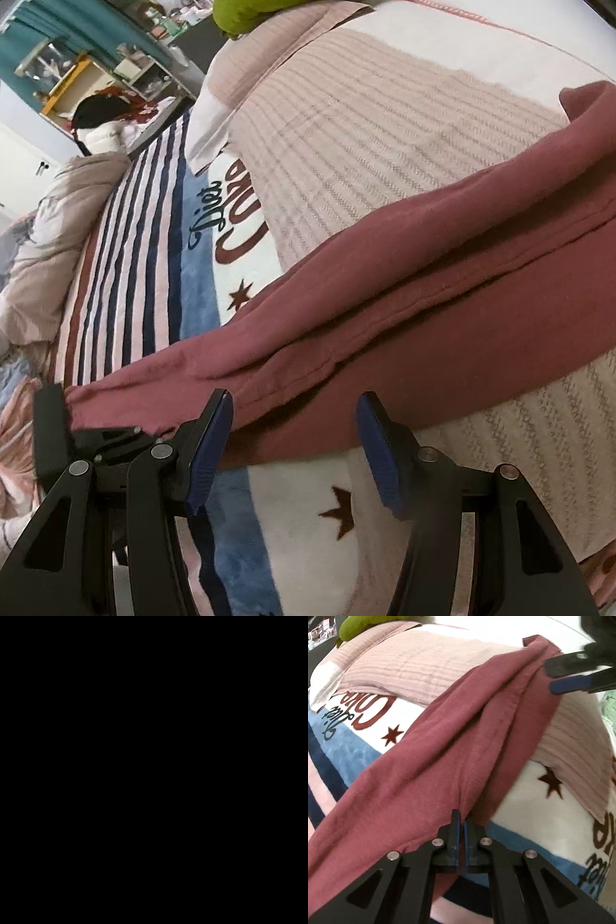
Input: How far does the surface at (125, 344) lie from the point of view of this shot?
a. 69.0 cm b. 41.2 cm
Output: b
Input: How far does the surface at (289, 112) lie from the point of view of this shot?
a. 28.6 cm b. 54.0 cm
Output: a
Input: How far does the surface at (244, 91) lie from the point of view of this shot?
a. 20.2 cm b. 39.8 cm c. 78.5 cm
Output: b
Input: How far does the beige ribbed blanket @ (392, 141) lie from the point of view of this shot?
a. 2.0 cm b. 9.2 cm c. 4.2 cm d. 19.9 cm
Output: d
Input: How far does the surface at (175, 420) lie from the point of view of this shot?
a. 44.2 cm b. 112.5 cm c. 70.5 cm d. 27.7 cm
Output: d
